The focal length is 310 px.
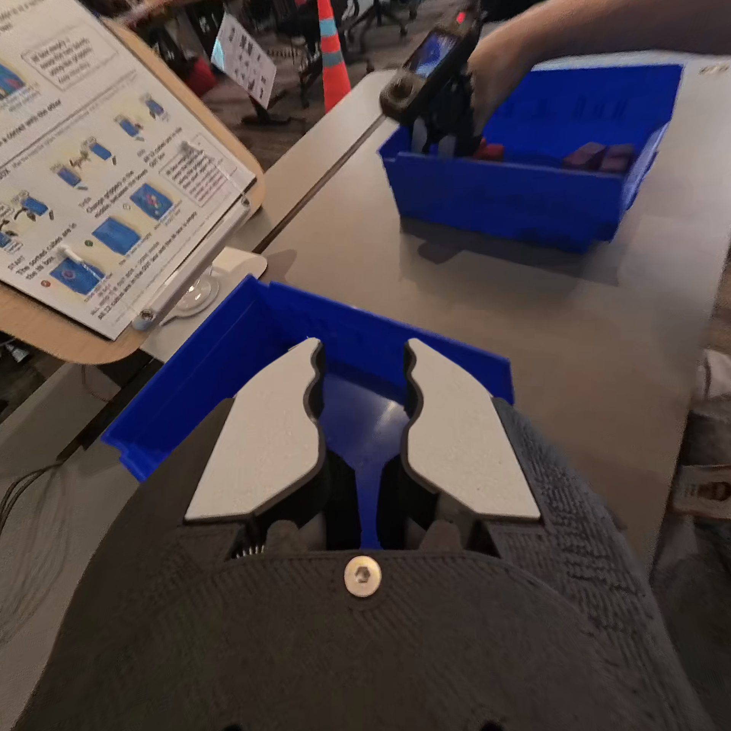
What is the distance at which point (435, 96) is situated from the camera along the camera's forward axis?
12.60 inches

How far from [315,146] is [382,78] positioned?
29.7 centimetres

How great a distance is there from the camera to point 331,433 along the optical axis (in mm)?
331

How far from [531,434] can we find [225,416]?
8.3 centimetres

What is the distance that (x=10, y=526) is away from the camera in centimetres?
37.2

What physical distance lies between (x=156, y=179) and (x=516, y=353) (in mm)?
451

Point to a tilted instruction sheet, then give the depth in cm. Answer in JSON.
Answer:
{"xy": [107, 158], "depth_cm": 32.7}

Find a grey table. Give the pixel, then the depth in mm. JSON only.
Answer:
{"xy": [514, 308], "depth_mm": 355}

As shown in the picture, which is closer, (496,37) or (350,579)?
(350,579)

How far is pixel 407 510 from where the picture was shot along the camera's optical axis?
78 mm

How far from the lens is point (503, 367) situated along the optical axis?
223mm

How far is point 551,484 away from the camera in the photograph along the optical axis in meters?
0.068

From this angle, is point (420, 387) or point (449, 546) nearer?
point (449, 546)

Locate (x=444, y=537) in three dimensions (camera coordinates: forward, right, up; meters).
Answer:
(0.058, 0.015, -0.032)

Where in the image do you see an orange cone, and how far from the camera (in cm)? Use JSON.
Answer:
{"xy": [332, 51], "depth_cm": 166.8}

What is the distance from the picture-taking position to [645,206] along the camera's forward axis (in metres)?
0.380

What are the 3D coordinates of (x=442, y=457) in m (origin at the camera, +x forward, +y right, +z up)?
(0.074, 0.019, -0.022)

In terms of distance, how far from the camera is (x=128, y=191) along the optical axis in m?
0.337

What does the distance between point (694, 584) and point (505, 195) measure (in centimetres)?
44.3

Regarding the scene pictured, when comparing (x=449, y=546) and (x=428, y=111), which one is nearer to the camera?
(x=449, y=546)
